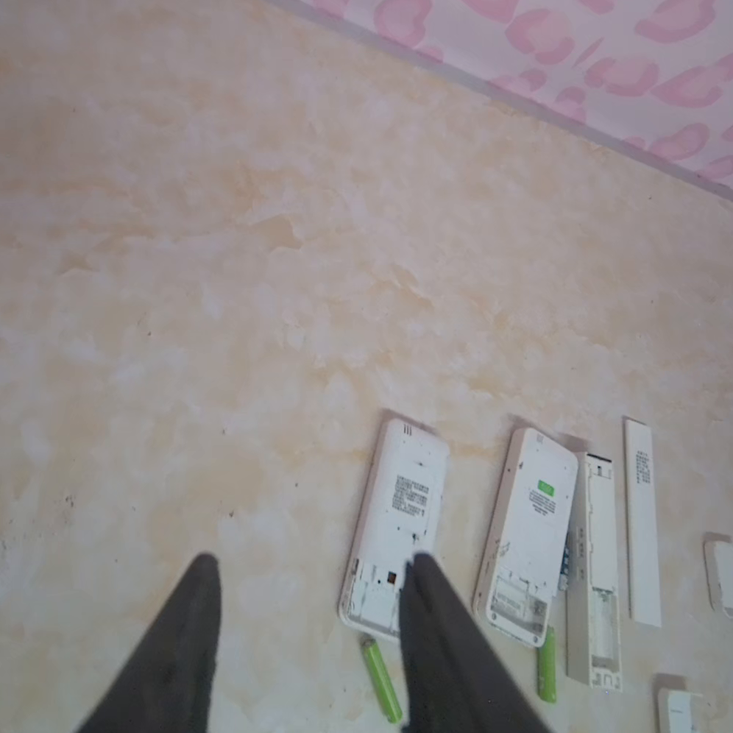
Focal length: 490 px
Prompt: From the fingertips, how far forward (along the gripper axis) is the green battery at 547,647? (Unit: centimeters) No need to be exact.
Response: 15 cm

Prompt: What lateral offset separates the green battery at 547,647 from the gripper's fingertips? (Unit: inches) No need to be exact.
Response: right: 7 in

